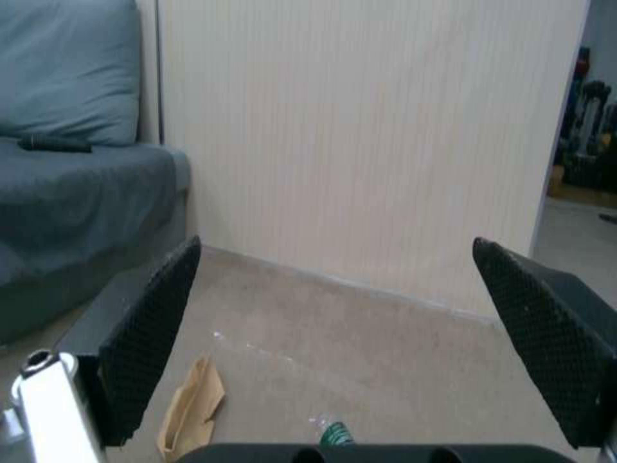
> From this vantage point, how far off is the spot at pixel [175, 372] in cm? Digits only.
69.6
> Tell me the distance from the viewpoint to the brown paper bag at [190, 412]. (in cm) Digits only.
58.7
> Give me the range from the camera to the spot at pixel [332, 362]. (in cm) Digits only.
75.8
